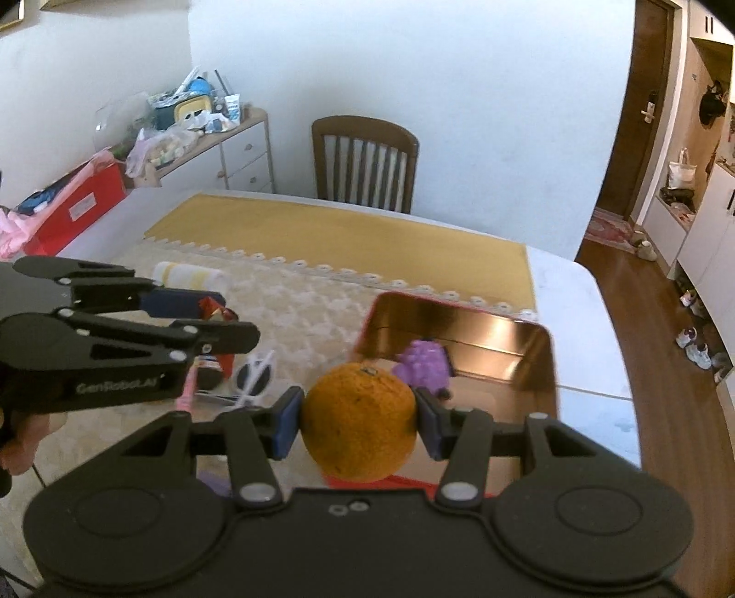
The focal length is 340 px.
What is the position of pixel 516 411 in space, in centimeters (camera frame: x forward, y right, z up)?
(31.1, 15.9, -9.8)

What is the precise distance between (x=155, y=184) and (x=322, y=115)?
667 millimetres

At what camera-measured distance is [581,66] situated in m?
0.697

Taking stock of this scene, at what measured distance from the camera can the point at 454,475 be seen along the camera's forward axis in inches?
2.46

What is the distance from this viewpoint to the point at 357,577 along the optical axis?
0.038 m

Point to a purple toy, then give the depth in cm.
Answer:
[425, 360], 29.1 cm

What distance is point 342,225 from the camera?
0.545 m

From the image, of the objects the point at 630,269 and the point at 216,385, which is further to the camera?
the point at 630,269

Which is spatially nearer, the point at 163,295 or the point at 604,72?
the point at 163,295

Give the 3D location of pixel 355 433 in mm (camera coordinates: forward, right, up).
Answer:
(106, -2, -38)

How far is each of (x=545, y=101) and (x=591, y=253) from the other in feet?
4.785

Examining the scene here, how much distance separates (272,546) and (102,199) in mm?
910

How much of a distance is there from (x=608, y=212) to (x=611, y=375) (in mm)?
2879

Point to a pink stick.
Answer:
[187,391]

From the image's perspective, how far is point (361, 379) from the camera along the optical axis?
11.4 centimetres

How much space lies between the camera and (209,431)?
0.269 feet

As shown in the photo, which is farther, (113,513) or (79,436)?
(79,436)

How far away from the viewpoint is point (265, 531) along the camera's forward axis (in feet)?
0.152

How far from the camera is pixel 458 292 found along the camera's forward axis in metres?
0.435
